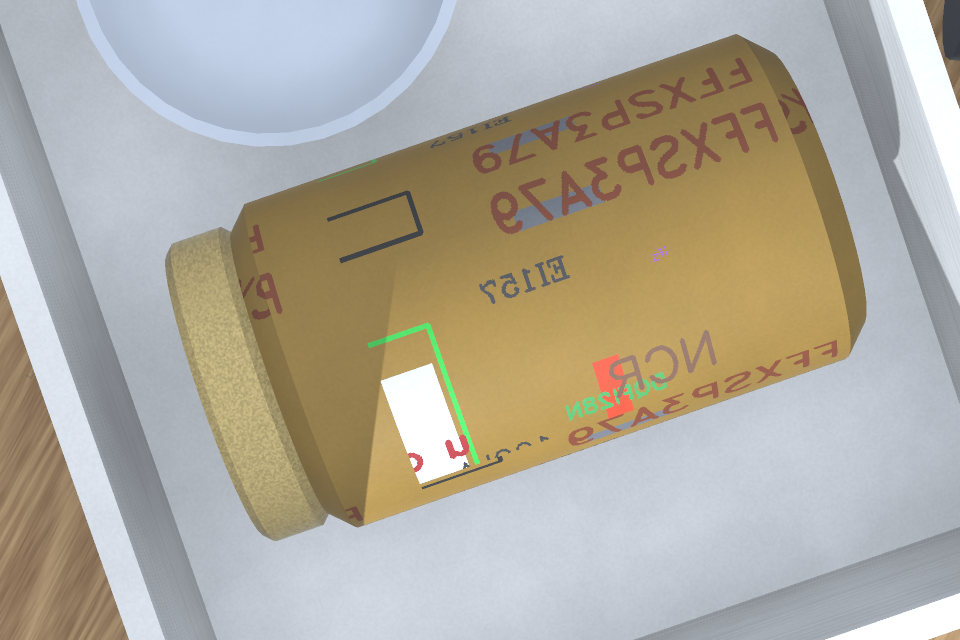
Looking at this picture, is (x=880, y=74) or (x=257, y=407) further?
(x=880, y=74)

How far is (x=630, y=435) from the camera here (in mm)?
588

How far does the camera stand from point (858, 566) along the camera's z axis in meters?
0.58

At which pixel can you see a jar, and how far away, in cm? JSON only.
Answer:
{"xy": [519, 290], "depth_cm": 51.0}

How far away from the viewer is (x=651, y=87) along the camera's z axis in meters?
0.53

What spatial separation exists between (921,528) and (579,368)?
0.391ft

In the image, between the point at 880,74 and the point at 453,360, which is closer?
the point at 453,360

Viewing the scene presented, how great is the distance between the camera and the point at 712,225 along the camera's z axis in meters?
0.51

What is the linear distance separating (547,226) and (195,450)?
0.12 meters

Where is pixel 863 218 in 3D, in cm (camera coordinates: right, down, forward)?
(9.1, -2.4, 58.6)

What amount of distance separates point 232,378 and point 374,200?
4.8 cm

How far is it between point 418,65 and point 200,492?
0.12 metres

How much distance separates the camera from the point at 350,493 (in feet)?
1.72

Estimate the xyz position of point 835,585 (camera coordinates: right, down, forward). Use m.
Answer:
(0.082, 0.061, 0.571)

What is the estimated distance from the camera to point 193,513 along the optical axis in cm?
58.7

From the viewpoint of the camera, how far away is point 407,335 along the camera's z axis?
0.51 meters

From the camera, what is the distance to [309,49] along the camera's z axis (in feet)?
1.90
